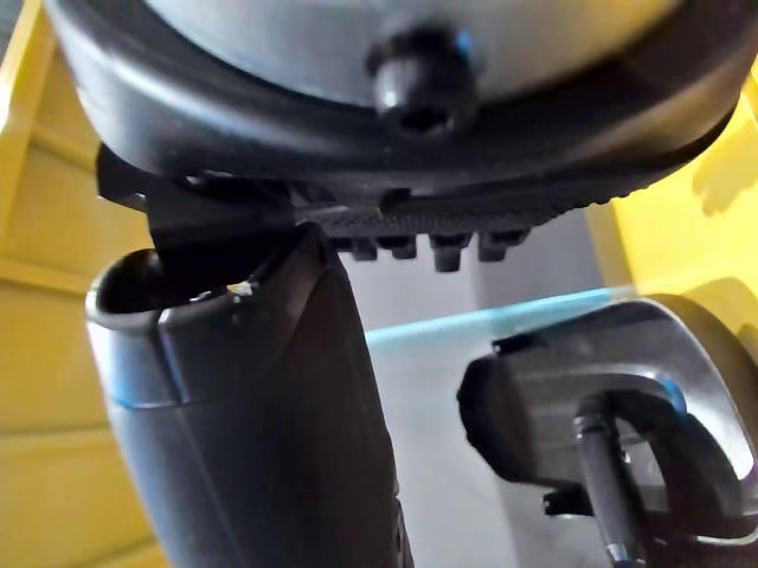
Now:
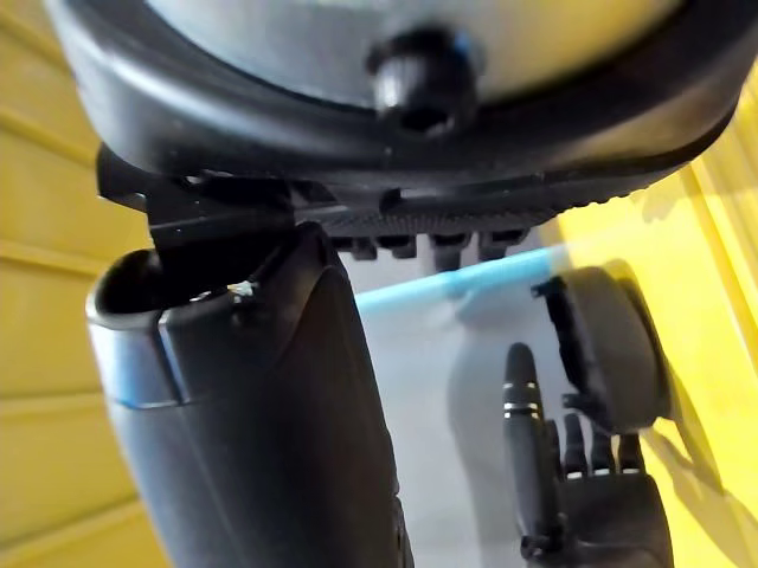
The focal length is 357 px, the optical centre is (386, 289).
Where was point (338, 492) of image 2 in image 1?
on the gripper
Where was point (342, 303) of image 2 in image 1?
on the gripper
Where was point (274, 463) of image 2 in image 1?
on the gripper
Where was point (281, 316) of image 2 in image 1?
on the gripper
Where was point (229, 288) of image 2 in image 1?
on the gripper
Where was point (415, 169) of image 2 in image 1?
on the gripper
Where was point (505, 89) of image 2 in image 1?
on the gripper
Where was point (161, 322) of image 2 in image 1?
on the gripper
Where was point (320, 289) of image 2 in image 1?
on the gripper
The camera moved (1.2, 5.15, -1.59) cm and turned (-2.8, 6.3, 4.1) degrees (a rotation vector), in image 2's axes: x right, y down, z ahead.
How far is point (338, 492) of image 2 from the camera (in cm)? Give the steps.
In image 1: it moves with the camera, so can't triangulate
Depth: about 7.0 cm
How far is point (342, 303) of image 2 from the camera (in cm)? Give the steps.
In image 1: it moves with the camera, so can't triangulate
Depth: about 7.7 cm
